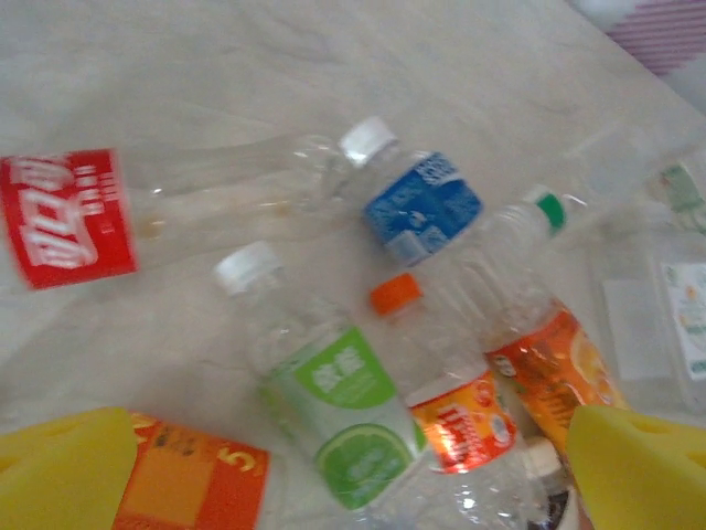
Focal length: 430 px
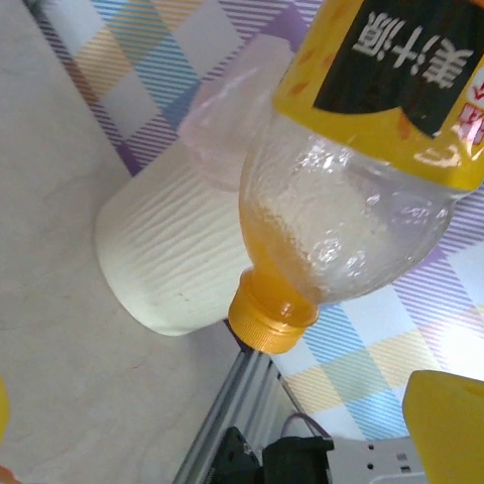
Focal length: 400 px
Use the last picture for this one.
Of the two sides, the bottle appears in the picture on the right.
